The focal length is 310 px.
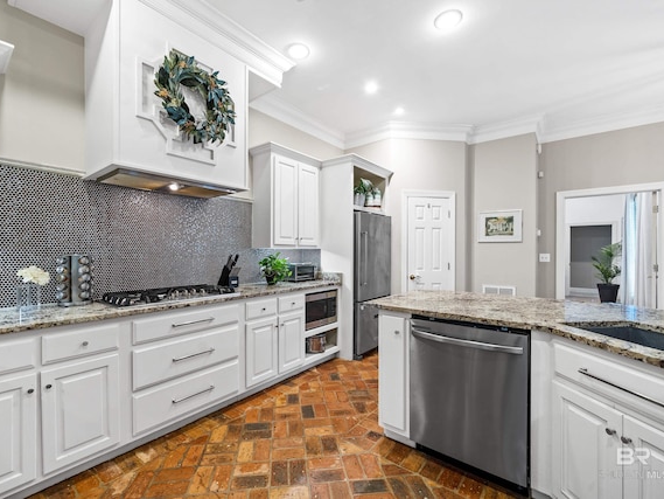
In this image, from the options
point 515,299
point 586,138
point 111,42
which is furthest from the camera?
point 586,138

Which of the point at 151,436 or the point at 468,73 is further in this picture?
the point at 468,73

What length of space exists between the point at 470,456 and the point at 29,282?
2.84m

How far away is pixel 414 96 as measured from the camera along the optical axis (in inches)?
143

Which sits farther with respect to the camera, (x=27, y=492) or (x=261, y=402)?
(x=261, y=402)

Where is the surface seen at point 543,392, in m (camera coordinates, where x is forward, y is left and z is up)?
(1.59, -1.05, -0.71)

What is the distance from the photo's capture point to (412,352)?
1964 millimetres

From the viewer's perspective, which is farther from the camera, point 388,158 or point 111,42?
point 388,158

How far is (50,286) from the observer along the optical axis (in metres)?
2.03

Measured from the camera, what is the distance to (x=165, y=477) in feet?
5.68

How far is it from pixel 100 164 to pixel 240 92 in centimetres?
122

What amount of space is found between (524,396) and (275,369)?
198 centimetres

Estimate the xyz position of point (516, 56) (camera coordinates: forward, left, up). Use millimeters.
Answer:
(2899, -1670, 1750)

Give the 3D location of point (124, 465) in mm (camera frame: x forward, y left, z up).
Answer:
(1817, 1243, -1290)

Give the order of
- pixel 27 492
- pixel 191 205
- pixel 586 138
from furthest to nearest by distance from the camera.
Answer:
pixel 586 138 > pixel 191 205 > pixel 27 492

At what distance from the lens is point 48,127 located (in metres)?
2.04

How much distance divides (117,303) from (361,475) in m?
1.81

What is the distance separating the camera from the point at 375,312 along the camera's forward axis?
390 cm

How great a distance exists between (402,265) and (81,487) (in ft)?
12.3

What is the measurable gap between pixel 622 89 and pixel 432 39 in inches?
100

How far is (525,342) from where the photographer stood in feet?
5.31

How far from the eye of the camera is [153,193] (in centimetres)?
259

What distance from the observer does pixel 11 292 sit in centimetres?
188
